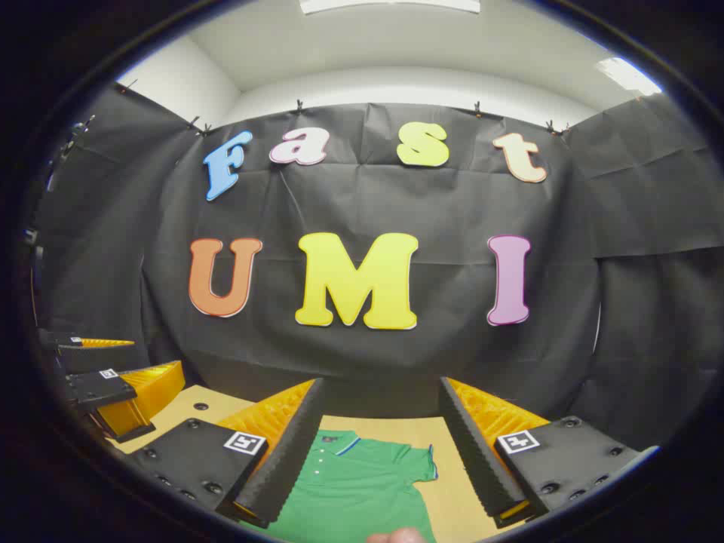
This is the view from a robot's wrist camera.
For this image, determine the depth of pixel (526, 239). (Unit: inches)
26.2in

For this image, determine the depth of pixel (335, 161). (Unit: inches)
31.3in

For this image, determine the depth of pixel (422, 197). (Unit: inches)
29.4in

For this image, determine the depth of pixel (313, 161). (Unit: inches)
31.1in

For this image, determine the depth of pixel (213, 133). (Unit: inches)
34.7in

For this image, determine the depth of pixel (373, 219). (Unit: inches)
29.1in

